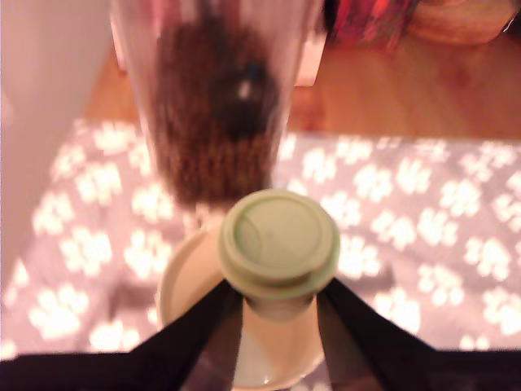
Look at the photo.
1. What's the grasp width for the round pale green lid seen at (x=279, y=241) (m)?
0.033 meters
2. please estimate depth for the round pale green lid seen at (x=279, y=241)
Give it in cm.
10.0 centimeters
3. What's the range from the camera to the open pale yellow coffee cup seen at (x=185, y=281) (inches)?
7.3 inches
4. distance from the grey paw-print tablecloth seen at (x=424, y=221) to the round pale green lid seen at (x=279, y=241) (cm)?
23.3 centimeters
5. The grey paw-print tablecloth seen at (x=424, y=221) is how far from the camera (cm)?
29.6 centimeters
